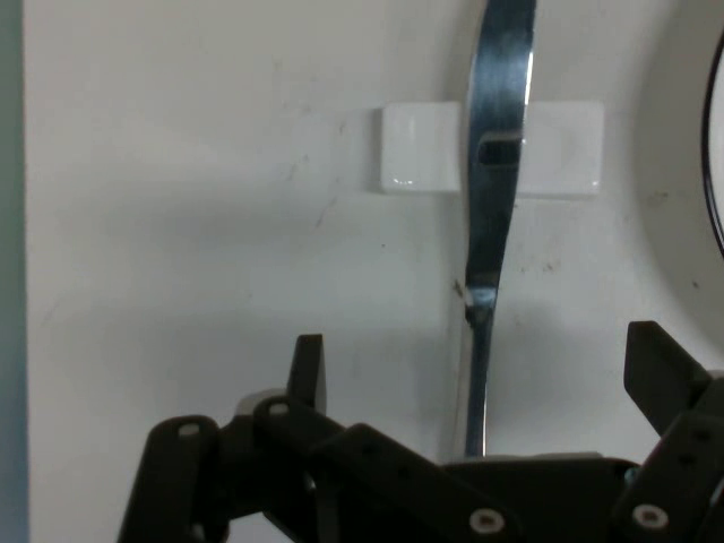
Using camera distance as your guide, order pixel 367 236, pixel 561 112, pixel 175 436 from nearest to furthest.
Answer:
pixel 175 436 < pixel 561 112 < pixel 367 236

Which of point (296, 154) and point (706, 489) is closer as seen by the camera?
point (706, 489)

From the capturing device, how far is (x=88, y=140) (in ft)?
0.910

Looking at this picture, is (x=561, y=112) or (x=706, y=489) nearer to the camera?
(x=706, y=489)

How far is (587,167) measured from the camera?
0.751ft

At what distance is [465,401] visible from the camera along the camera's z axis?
10.05 inches

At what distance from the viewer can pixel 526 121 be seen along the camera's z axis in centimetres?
23.1

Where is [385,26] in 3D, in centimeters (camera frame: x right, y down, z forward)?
(0.8, -9.0, 25.4)

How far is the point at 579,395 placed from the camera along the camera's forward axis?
9.92 inches

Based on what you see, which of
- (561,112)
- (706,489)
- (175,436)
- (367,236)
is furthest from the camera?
(367,236)

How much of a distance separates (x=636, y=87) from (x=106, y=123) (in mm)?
200

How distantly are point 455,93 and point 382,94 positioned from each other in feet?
0.088

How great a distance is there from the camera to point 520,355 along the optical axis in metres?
0.253

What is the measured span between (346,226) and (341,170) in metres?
0.022

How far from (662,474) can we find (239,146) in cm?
20.4

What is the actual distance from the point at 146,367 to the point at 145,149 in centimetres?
8.7

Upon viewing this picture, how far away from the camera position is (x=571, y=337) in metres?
0.250

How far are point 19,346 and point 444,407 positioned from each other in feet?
0.605

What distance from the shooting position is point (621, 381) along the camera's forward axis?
0.249 meters

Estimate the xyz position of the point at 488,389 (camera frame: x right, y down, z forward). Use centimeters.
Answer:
(4.7, 4.5, 25.6)

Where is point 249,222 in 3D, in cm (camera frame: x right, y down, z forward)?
(-4.4, -1.9, 26.8)

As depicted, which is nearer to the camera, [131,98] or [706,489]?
[706,489]

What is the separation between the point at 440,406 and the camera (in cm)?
26.1
